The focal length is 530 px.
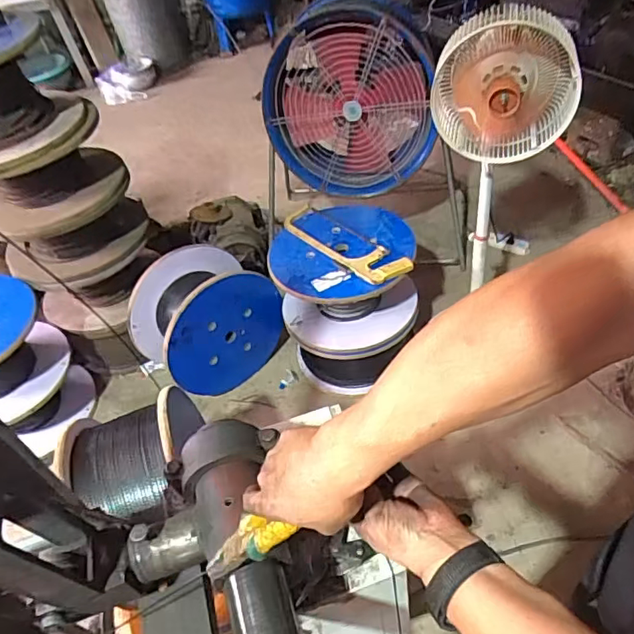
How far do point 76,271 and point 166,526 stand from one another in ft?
3.985

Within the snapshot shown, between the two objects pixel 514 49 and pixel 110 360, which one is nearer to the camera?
pixel 514 49

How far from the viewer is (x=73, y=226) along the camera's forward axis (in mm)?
1558

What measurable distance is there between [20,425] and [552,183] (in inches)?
81.54

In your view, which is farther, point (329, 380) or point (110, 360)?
point (110, 360)

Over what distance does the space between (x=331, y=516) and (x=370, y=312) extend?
1182mm

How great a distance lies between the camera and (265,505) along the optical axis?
443 mm

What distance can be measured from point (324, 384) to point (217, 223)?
29.38 inches

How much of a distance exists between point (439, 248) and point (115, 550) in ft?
5.448

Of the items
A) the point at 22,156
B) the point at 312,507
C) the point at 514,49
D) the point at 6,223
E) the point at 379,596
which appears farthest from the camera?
the point at 6,223

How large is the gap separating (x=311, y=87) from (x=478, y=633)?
1.621 metres

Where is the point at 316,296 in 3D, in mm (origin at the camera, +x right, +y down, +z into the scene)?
(3, -47, 1374)

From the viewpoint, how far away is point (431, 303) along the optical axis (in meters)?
1.819

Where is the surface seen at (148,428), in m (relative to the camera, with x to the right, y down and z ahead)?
(-0.351, 0.240, 1.133)

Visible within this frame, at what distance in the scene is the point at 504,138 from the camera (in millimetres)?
1130

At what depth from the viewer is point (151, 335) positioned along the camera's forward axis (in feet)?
5.577

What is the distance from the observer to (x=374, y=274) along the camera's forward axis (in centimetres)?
137.5

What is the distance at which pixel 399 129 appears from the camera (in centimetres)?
178.7

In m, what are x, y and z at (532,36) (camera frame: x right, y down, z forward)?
(0.417, -0.535, 1.035)

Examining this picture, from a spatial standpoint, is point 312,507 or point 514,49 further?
point 514,49

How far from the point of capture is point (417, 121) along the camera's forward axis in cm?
176.0

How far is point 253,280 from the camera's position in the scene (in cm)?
156.9

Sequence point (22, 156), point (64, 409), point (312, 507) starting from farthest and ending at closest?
point (64, 409), point (22, 156), point (312, 507)
